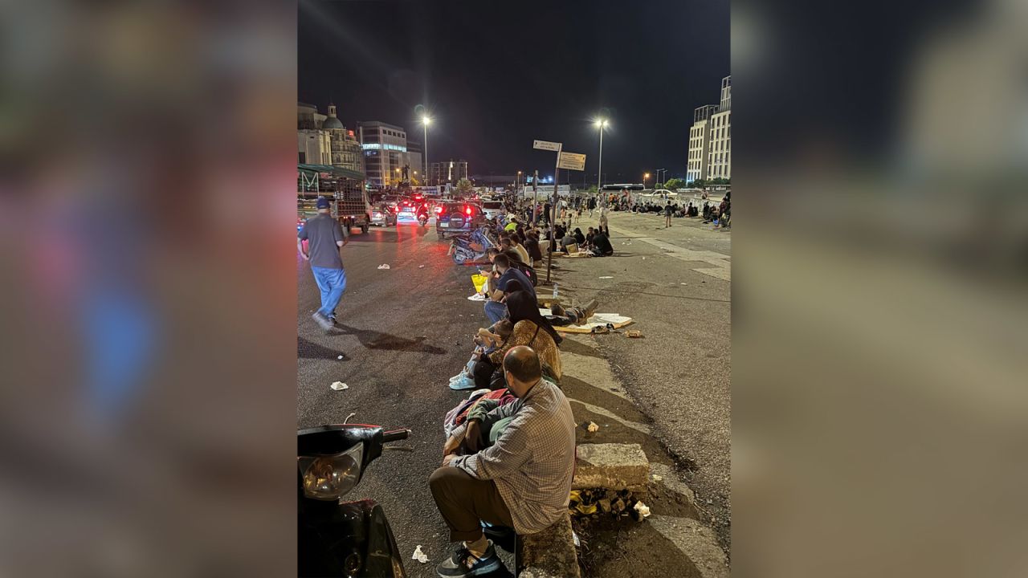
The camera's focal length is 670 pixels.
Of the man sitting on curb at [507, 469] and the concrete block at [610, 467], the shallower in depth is the man sitting on curb.
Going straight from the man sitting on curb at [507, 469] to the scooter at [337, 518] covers three feet.
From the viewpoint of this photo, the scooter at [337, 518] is eight feet away.
